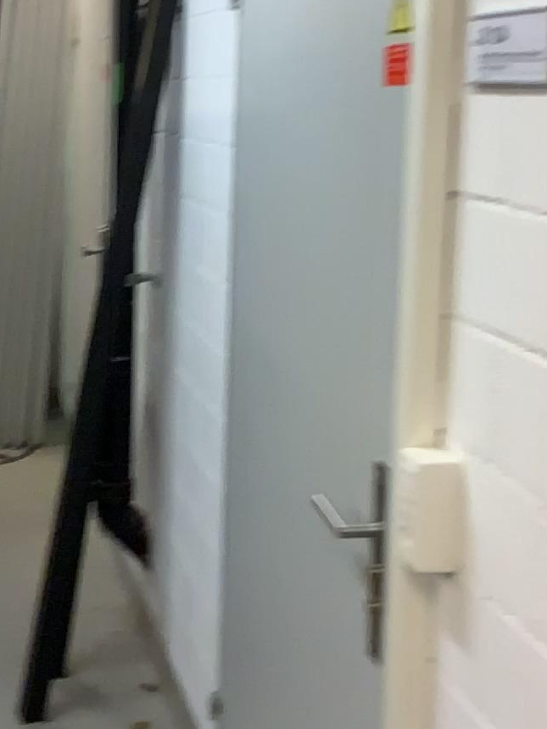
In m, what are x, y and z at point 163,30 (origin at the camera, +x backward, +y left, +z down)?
(-3.40, 0.28, -0.86)

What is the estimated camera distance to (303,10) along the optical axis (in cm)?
220

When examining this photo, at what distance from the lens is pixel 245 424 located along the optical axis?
8.81 feet

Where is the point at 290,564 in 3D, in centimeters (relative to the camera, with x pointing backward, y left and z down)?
(-236, -3, 34)

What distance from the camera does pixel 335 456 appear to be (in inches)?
82.5

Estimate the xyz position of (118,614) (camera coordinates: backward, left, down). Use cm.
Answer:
(-403, 45, 73)

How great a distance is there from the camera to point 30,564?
180 inches

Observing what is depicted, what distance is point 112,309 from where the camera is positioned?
135 inches

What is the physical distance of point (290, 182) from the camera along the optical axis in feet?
7.56

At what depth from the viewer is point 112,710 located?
3531 millimetres

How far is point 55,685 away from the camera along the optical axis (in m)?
3.63

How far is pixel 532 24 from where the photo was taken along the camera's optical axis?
1419mm
